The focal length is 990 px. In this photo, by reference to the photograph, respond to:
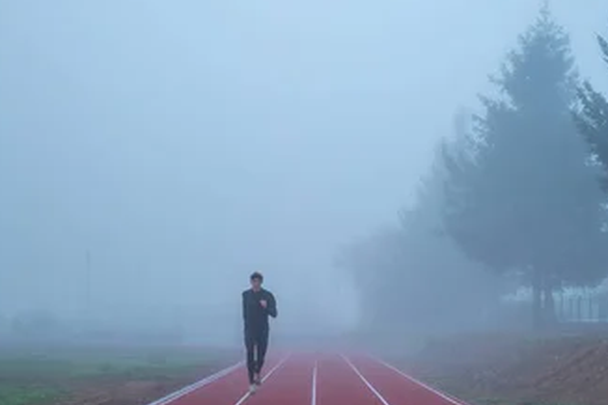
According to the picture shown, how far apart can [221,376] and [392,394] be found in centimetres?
944

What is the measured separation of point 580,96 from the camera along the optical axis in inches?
1199

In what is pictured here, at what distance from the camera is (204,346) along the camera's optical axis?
248 ft

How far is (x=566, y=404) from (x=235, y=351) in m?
40.4

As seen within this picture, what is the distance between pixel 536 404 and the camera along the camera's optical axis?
24423 mm

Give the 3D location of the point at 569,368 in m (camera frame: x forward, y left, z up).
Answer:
(27.39, -7.49, -4.68)

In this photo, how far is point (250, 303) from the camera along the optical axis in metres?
22.8

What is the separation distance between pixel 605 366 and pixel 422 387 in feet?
18.9

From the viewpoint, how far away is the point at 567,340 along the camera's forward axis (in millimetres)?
31786

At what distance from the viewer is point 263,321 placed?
2295 cm

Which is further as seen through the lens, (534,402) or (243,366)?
(243,366)

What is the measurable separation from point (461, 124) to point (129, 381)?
117 feet

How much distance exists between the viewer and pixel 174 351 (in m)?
62.2

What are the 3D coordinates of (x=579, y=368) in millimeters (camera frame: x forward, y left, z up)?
(26714, -7562, -4572)

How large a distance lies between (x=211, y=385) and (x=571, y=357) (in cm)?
1049

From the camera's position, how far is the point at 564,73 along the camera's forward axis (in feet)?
145

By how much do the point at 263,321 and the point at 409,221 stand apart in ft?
160

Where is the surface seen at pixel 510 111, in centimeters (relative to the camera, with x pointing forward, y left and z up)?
(4378, -924, 410)

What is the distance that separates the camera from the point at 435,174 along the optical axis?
2533 inches
